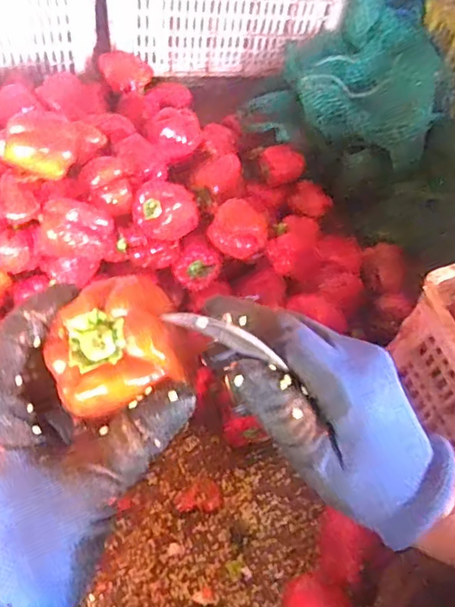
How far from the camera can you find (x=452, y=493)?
31.2 centimetres

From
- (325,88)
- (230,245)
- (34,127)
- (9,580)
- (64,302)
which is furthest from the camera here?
(325,88)

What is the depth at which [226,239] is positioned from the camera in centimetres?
87.9

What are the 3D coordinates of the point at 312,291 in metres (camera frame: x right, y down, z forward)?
(0.139, -0.021, 0.933)

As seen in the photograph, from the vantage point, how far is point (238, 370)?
0.916 feet

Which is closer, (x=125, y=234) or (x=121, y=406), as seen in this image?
(x=121, y=406)

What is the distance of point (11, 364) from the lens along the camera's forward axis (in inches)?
10.51

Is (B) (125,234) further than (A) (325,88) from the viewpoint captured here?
No

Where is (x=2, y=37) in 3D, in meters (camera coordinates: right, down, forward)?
(-0.457, -0.540, 1.083)

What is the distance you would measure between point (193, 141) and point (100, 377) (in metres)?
0.779

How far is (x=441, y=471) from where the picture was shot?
31.3 centimetres

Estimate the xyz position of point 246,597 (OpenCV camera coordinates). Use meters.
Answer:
(0.023, 0.392, 0.768)

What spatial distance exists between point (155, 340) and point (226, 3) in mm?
1113

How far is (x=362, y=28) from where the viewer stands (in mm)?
1199

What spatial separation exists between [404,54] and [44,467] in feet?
3.800

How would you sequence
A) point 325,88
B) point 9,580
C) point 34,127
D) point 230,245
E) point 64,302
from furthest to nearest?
point 325,88 → point 230,245 → point 34,127 → point 64,302 → point 9,580

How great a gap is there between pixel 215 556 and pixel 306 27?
1077 millimetres

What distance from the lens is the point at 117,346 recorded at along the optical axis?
0.274 metres

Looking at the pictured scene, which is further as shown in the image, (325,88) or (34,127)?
(325,88)

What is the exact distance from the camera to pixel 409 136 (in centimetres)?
109.3

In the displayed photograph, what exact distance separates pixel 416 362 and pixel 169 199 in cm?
40.9

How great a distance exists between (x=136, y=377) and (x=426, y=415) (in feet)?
1.993

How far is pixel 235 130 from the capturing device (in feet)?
3.831
